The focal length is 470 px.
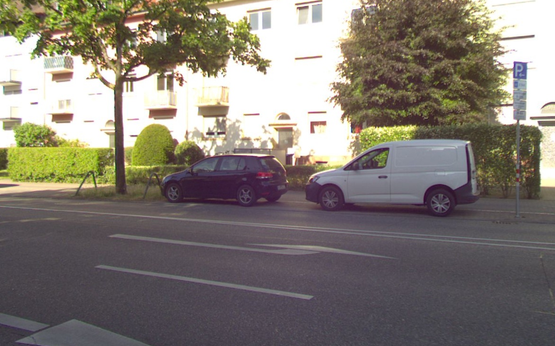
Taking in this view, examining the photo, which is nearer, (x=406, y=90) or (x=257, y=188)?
(x=257, y=188)

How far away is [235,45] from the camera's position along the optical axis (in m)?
15.1

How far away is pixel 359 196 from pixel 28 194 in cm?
1369

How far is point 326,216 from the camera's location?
11759 mm

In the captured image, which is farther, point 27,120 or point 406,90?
point 27,120

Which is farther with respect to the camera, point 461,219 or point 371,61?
point 371,61

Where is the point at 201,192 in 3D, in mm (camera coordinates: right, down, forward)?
(-2205, 547, 14043)

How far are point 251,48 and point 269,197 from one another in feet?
20.5

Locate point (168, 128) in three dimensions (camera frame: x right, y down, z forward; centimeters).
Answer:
(-697, -279, 3045)

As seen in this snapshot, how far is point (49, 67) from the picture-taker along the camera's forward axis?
34.2 metres

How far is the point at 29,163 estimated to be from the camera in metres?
24.3

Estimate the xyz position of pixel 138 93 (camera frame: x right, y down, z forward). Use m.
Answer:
(-9.15, -5.11, 31.33)

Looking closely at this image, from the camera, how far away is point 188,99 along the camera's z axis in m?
29.4

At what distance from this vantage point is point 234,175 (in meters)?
13.6

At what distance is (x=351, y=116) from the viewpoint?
2082cm

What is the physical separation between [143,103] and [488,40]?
2078cm

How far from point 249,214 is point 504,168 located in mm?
8488

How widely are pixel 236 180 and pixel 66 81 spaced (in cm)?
2608

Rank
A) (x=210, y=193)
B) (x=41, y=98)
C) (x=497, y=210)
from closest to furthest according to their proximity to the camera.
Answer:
(x=497, y=210)
(x=210, y=193)
(x=41, y=98)

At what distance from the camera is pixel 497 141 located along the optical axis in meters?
14.7

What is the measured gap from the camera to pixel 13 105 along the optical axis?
1475 inches

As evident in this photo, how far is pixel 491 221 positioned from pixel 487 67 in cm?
887

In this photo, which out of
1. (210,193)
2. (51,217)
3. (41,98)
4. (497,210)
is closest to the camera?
(51,217)
